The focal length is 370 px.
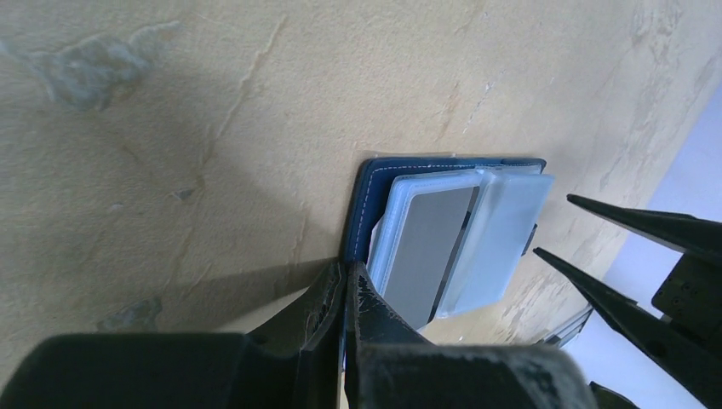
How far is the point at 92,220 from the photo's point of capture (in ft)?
0.282

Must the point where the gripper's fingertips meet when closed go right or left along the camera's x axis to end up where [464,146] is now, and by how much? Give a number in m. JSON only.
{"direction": "right", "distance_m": 0.055}

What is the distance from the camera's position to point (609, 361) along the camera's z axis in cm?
70.3

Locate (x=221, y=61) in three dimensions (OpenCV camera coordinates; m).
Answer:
(-0.035, -0.036, 0.089)

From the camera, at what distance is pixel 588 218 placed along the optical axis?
398 mm

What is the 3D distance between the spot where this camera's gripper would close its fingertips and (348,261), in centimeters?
0.4

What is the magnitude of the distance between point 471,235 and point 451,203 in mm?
34

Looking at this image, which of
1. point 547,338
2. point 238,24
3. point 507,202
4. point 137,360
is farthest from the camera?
point 547,338

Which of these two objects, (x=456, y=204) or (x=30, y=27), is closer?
(x=30, y=27)

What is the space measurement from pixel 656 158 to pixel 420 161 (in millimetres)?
517

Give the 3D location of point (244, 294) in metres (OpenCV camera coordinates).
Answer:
(-0.042, 0.030, 0.127)

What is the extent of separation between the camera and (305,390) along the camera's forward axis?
0.049 metres

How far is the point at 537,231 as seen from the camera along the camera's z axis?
0.304 meters

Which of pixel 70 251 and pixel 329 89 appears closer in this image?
pixel 70 251

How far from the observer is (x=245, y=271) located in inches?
4.83

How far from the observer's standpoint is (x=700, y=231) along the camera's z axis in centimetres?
18.1

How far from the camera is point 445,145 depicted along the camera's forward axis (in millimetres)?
165

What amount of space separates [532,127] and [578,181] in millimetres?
138

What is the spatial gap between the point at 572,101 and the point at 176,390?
0.873ft

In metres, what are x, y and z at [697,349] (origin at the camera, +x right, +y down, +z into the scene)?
(0.154, 0.066, 0.168)

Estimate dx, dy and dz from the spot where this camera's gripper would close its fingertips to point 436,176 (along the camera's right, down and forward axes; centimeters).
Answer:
(3.8, -3.8, 0.9)

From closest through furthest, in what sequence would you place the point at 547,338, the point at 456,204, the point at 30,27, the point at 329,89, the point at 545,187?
the point at 30,27 < the point at 329,89 < the point at 456,204 < the point at 545,187 < the point at 547,338

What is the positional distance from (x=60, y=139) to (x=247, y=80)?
4.3 centimetres

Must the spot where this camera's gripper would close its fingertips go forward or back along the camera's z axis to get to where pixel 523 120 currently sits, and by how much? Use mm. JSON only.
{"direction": "forward", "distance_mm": 54}

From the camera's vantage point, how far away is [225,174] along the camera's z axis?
103 mm

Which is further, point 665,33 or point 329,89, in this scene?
point 665,33

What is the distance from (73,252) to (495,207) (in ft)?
0.585
